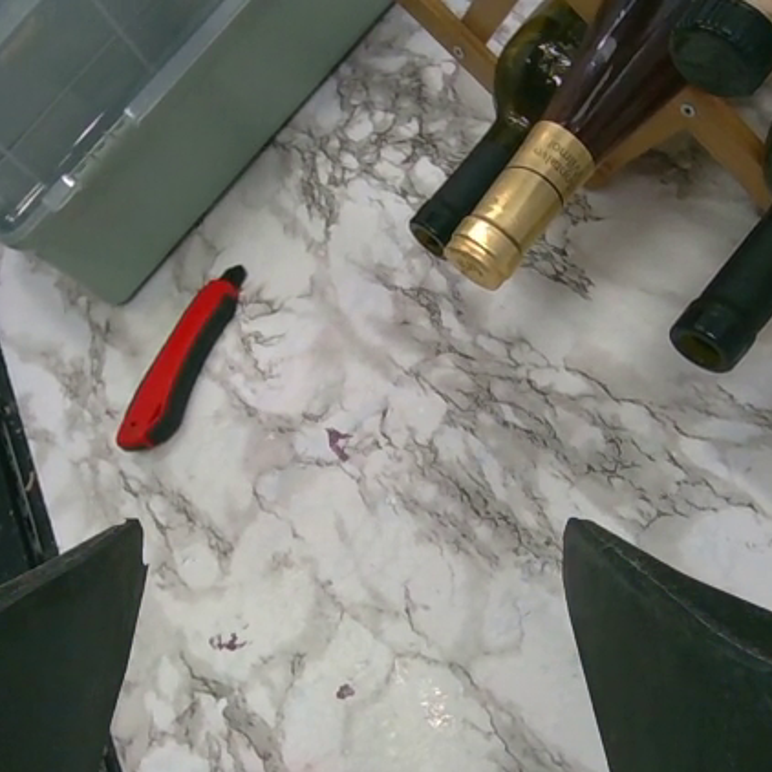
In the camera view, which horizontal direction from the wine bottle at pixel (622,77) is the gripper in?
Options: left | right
left
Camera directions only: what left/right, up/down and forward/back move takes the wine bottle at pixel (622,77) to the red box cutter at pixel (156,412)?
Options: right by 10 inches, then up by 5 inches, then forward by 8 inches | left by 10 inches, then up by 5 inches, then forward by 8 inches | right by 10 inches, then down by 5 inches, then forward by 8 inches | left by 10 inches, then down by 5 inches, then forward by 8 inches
left by 10 inches, then down by 5 inches, then forward by 8 inches
